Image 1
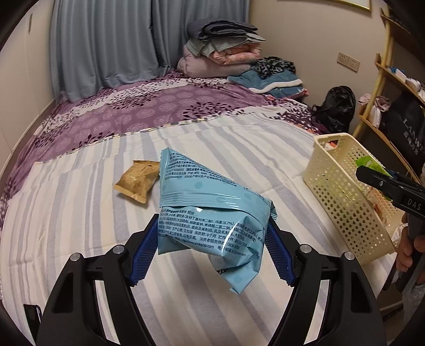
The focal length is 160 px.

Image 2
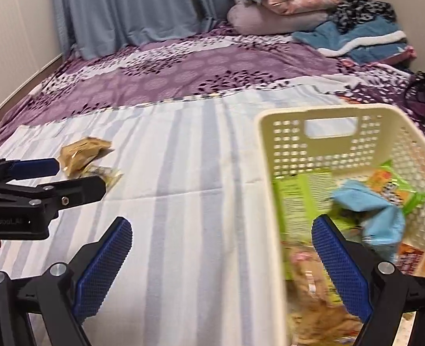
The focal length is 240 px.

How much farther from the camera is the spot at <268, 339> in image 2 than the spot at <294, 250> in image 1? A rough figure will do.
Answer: 11 centimetres
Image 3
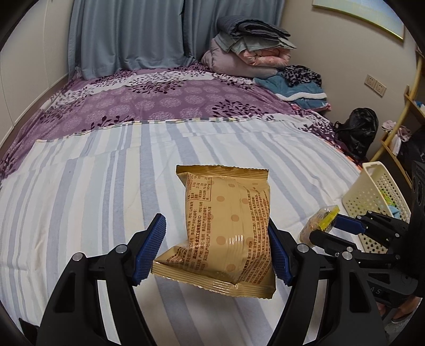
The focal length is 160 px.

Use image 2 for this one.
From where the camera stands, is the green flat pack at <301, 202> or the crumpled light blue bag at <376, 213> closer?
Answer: the crumpled light blue bag
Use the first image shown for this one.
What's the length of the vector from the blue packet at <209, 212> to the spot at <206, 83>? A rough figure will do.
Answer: 117 centimetres
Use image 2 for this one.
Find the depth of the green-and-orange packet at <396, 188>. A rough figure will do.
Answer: 21 centimetres
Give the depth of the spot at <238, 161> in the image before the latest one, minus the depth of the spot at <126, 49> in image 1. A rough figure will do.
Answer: -53 centimetres
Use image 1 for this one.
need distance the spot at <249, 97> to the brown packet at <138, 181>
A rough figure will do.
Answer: 90 centimetres
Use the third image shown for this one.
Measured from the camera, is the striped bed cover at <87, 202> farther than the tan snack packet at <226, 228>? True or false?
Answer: true
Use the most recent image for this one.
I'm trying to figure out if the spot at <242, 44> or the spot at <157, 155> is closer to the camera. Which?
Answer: the spot at <157, 155>
